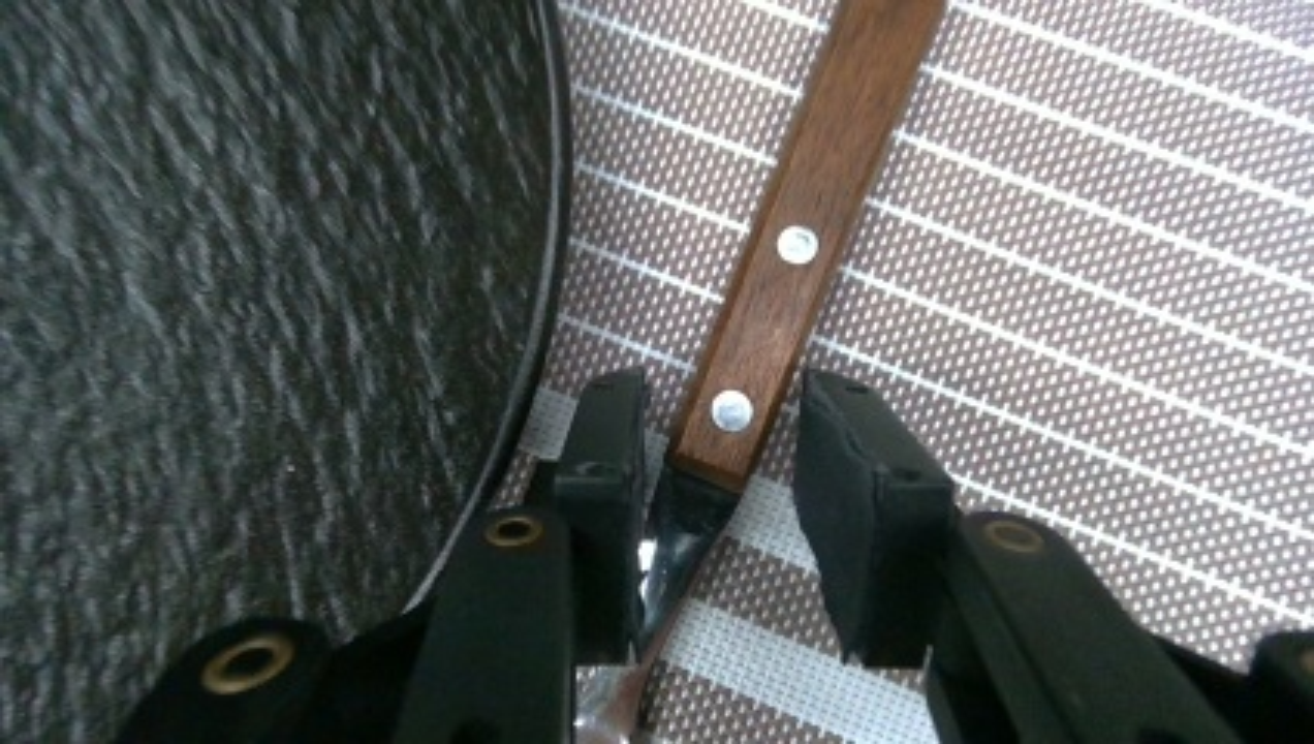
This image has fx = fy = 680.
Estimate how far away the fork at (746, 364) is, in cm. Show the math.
Actual span ≈ 1.2 cm
Edges: (707, 348), (790, 382)
Apparent span = √((790 − 707)² + (382 − 348)²) = 90 px
Depth = focal length × actual span ÷ apparent span = 680 × 1.2 ÷ 90 = 9.1 cm
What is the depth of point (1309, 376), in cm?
11.3
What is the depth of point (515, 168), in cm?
10.0
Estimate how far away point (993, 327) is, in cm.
11.5
